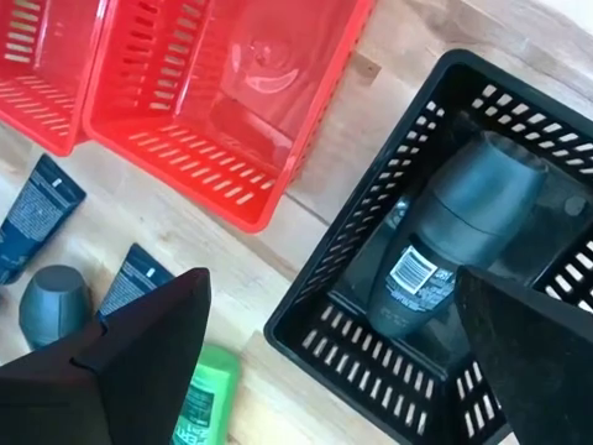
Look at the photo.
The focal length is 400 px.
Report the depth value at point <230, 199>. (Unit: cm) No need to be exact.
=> 20 cm
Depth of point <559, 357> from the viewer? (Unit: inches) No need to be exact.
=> 3 in
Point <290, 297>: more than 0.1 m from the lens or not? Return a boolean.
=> true
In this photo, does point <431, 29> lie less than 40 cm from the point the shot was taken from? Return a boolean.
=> true
